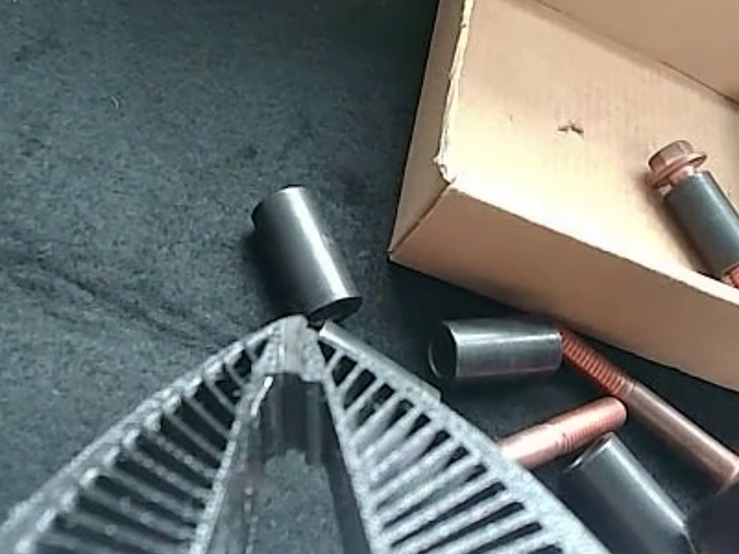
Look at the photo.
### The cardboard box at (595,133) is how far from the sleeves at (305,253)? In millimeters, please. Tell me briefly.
Going straight from the sleeves at (305,253) to the cardboard box at (595,133) covers 139 millimeters.

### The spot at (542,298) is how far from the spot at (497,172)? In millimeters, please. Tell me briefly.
Going straight from the spot at (497,172) to the spot at (542,298) covers 52 millimeters.

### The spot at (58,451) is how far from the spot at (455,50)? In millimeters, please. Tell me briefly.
Going straight from the spot at (455,50) to the spot at (58,451) covers 137 millimeters.

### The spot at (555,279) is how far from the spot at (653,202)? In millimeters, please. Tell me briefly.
Going straight from the spot at (653,202) to the spot at (555,279) covers 86 millimeters.

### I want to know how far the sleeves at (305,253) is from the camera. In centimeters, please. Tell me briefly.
From the viewpoint of this photo, the sleeves at (305,253) is 19.9 centimeters away.

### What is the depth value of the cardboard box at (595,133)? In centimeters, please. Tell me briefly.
Relative to the camera, the cardboard box at (595,133) sits at a depth of 29.0 centimeters.

